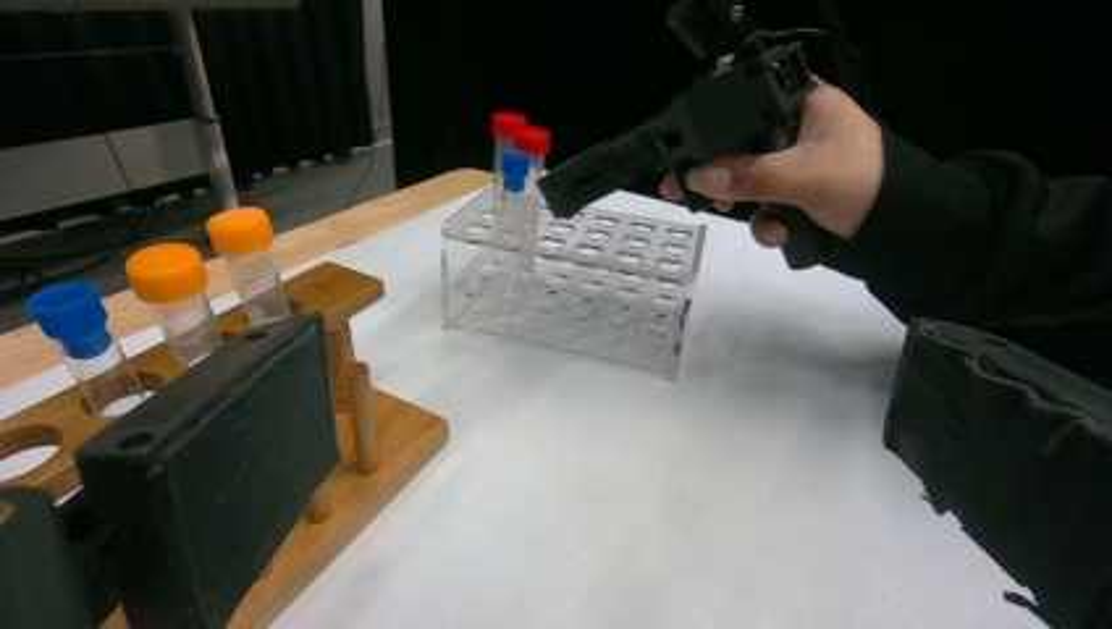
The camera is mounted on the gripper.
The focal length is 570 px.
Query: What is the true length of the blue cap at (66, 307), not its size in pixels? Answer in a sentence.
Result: I'd guess 2.3 cm.
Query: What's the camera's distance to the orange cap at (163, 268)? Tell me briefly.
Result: 17.7 cm.
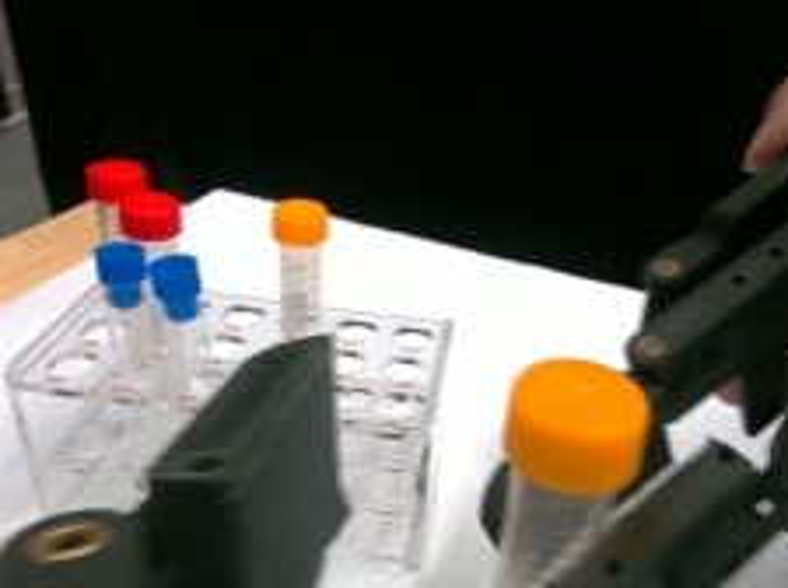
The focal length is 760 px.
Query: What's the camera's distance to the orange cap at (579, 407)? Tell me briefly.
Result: 11.1 cm.
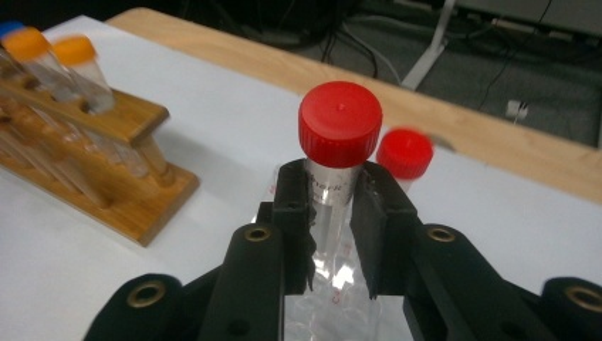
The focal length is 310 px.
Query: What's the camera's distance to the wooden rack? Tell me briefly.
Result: 24.0 cm.
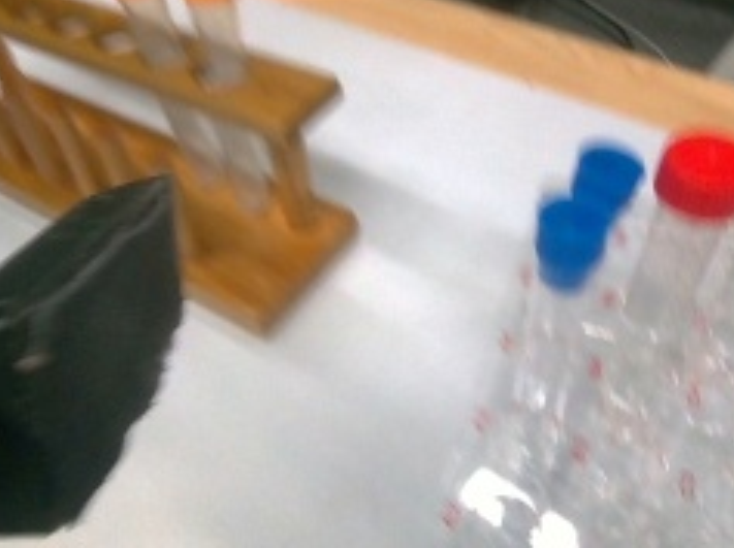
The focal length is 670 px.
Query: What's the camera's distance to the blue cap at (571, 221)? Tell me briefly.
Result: 15.1 cm.
